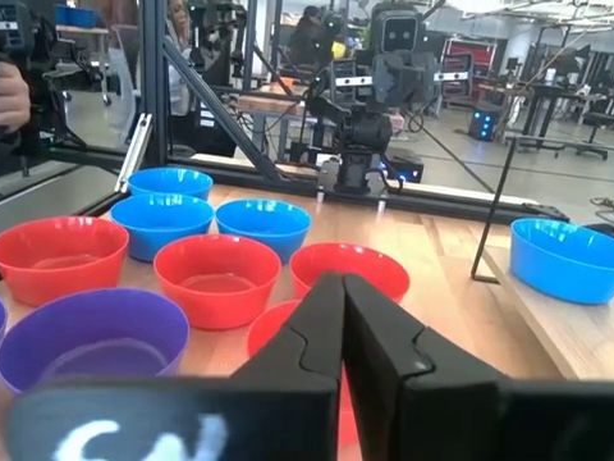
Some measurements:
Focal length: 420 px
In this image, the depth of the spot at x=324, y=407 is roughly 3 centimeters.
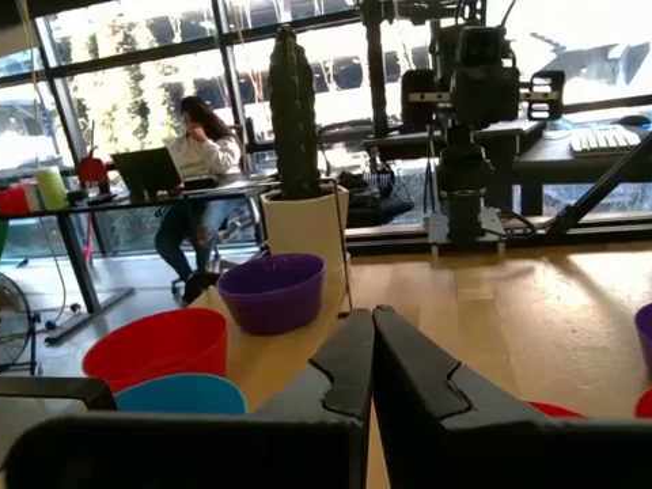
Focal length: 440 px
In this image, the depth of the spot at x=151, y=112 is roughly 347 centimeters.
